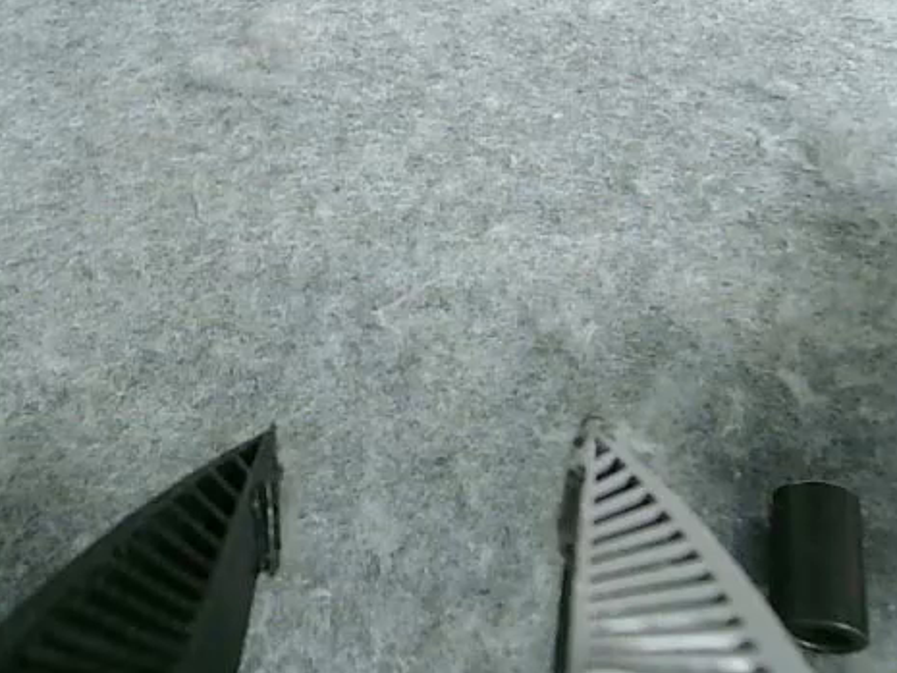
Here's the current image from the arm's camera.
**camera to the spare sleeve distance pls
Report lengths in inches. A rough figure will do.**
Around 7 in.

